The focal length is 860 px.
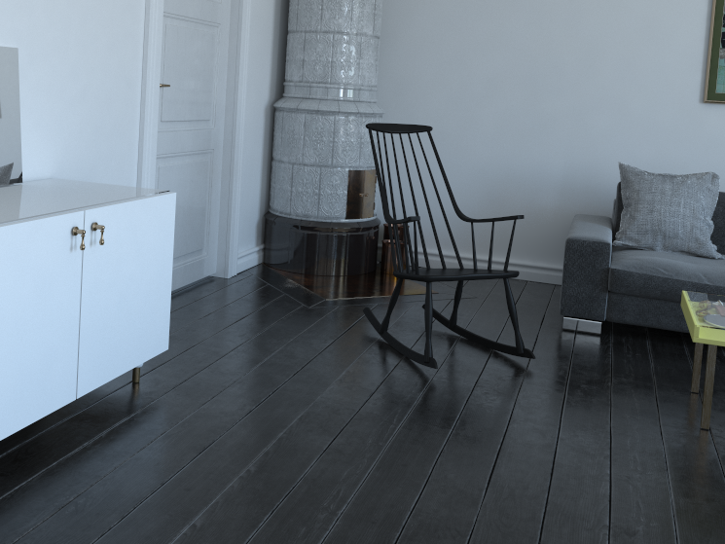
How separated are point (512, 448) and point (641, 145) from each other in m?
2.97

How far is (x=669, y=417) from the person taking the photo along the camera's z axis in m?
3.42

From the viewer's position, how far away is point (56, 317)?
2.61m

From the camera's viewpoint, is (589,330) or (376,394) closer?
(376,394)

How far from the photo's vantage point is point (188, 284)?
16.0ft

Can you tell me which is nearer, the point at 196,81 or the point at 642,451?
the point at 642,451

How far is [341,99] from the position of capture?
5212 mm

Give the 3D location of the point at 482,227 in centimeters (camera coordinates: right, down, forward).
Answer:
(79, -30, 572)

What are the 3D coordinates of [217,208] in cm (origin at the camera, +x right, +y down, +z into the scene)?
(-85, -37, 502)

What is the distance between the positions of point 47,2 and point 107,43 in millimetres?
449

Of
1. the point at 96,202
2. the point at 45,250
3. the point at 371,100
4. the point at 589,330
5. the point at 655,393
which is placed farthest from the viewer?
the point at 96,202

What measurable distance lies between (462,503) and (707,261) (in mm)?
2644

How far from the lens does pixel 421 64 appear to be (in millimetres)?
5625

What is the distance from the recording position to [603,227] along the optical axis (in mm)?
4860

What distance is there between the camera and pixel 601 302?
4452 mm

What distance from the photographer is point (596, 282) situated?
4.44m

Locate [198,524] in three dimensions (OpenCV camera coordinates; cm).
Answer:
(-43, 66, 235)

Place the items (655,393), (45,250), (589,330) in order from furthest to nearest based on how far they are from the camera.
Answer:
(589,330)
(655,393)
(45,250)

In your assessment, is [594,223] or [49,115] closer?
[49,115]

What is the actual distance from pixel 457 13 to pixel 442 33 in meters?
0.17

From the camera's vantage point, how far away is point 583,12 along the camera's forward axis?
528cm

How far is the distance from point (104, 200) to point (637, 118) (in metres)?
4.93

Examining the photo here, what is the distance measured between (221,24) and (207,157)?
0.76 metres
